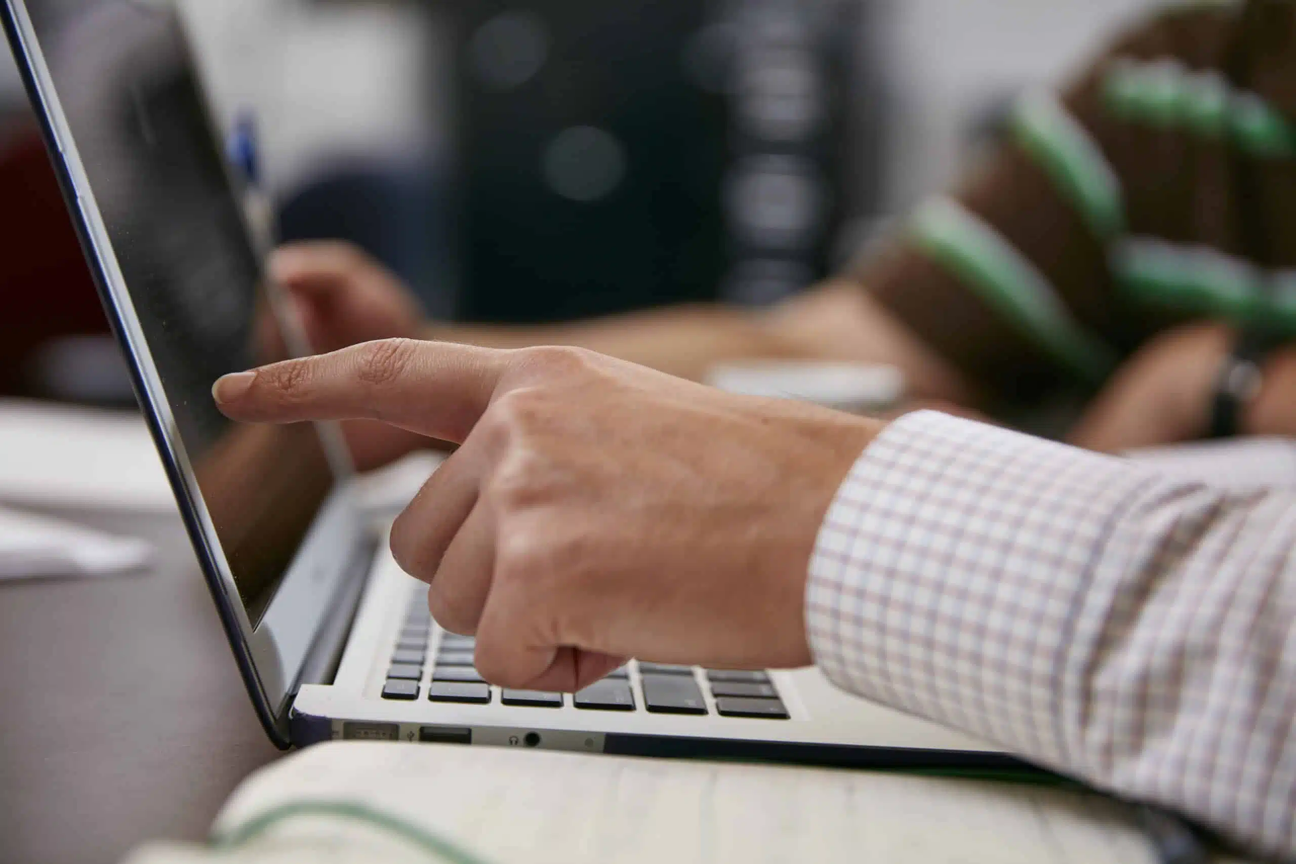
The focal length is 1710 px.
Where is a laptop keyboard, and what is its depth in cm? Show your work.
Position in the image: (596, 697)
Endpoints: (394, 662), (787, 709)
Size in the image = sqrt((787 - 394)^2 + (709 - 662)^2) = 396 px
Real size ≈ 11.1 cm
Depth = focal length * real size / size in the image = 1710 * 11.1 / 396 = 47.9 cm
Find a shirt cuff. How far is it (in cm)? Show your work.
Position in the image: (962, 575)
Endpoints: (920, 715), (1006, 430)
Size in the image = sqrt((1006 - 920)^2 + (715 - 430)^2) = 298 px
Real size ≈ 7.5 cm
Depth = focal length * real size / size in the image = 1710 * 7.5 / 298 = 43.0 cm
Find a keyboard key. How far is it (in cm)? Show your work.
Position in the image: (751, 707)
Endpoints: (716, 705), (787, 711)
Size in the image = sqrt((787 - 716)^2 + (711 - 705)^2) = 71 px
Real size ≈ 2.0 cm
Depth = focal length * real size / size in the image = 1710 * 2.0 / 71 = 48.2 cm
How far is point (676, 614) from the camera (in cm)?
42.7
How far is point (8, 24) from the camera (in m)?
0.425
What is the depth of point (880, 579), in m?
0.428
